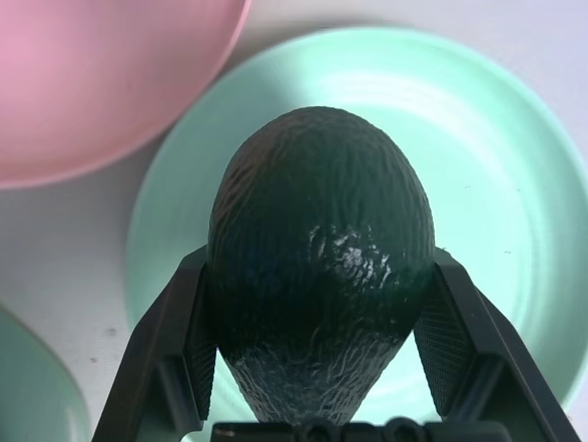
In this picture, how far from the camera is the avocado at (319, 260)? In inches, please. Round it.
Roughly 3 in.
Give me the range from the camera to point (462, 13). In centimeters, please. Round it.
I'd estimate 18 cm.
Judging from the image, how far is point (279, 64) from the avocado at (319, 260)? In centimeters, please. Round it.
About 11 cm apart.
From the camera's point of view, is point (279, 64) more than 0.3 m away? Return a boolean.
false
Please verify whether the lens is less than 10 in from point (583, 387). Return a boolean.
true
